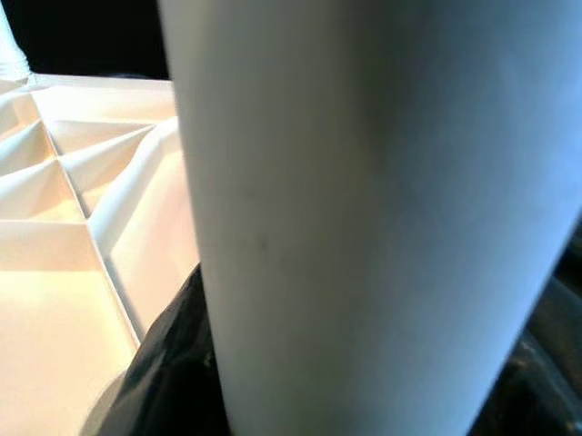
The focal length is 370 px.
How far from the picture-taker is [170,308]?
0.067m

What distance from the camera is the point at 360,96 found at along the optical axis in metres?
0.043

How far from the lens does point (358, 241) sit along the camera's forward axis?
49 mm

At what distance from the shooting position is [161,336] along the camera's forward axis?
0.202 feet

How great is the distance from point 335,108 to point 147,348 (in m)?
0.049

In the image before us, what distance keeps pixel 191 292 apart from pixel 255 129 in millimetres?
35

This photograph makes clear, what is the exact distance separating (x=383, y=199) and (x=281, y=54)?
0.022 m

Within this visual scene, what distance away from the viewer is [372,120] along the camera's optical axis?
0.043m

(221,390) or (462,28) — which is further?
(221,390)

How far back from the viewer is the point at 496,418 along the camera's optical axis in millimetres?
59

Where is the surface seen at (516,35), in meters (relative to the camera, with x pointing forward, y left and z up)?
(0.041, -0.025, 0.020)

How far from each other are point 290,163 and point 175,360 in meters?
0.037

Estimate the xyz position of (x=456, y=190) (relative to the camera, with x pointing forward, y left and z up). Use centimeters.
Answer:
(4.7, -2.1, 0.3)

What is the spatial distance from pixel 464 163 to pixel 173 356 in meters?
0.052

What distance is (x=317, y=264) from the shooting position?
51mm

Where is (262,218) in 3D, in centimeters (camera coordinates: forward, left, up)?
(5.2, 0.4, -0.1)

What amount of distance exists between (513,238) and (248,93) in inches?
1.67

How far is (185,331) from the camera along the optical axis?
0.062 m

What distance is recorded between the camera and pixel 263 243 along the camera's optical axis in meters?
0.053
